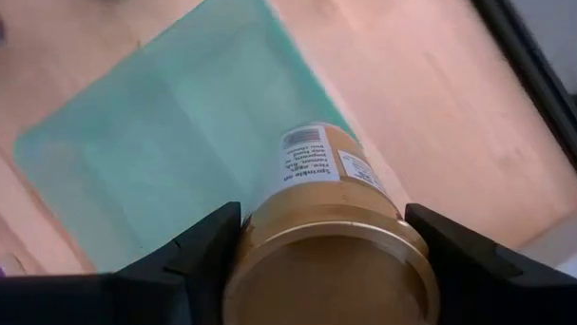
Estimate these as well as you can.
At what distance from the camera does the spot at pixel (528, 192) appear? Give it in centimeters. Around 31.6 centimeters.
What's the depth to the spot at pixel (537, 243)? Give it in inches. Around 12.3 inches.
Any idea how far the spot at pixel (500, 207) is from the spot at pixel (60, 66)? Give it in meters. Around 0.484 meters.
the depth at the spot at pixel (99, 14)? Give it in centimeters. Around 31.4 centimeters.
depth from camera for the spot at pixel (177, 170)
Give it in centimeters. Around 32.9 centimeters.
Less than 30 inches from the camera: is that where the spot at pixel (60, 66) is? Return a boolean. True
